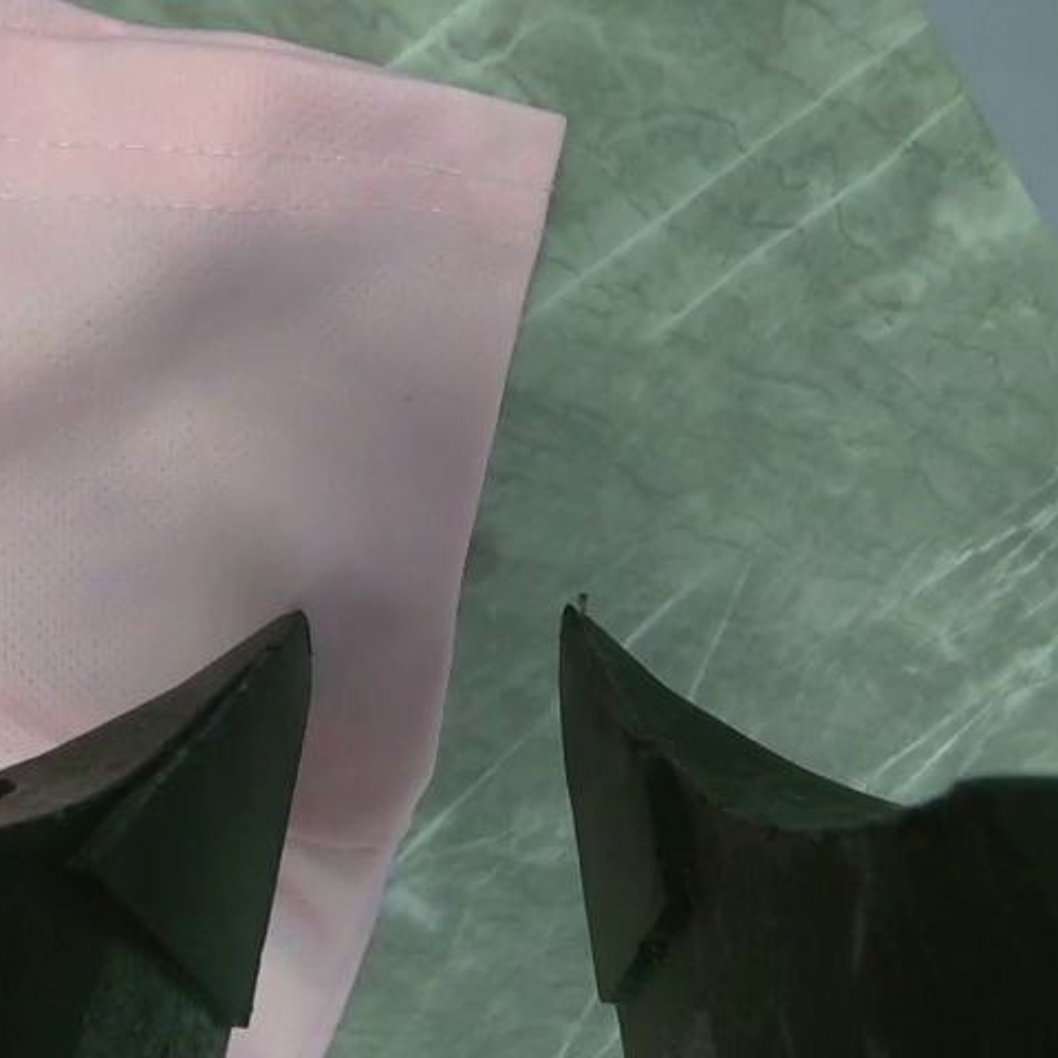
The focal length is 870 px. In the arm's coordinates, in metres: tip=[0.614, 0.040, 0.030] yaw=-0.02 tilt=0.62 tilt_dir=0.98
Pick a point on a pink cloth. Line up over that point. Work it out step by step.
Pink cloth: pixel (126, 320)
Spot straight below the gripper: (411, 607)
Offset right in the image ≈ -0.042 m
Offset up in the image ≈ 0.053 m
Image right, in the arm's axes = (cos(yaw), sin(yaw)) = (cos(-0.02), sin(-0.02)) = (1.000, -0.020)
Image up, in the arm's axes = (-sin(yaw), cos(yaw)) = (0.020, 1.000)
Move = offset right * image right + offset up * image up = -0.042 * (1.000, -0.020) + 0.053 * (0.020, 1.000) = (-0.041, 0.054) m
Target = tip + move = (0.614, 0.040) + (-0.041, 0.054) = (0.573, 0.094) m
Length of the move = sqrt((-0.041)^2 + 0.054^2) = 0.068 m
Lined up before moving (within 0.02 m)? 0.068 >= 0.02, so no
